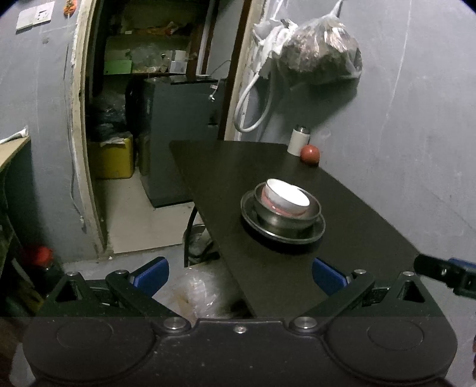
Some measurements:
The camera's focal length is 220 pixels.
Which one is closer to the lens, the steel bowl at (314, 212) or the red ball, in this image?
the steel bowl
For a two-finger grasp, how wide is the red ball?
7.1 cm
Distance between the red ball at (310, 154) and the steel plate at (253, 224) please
46.7 cm
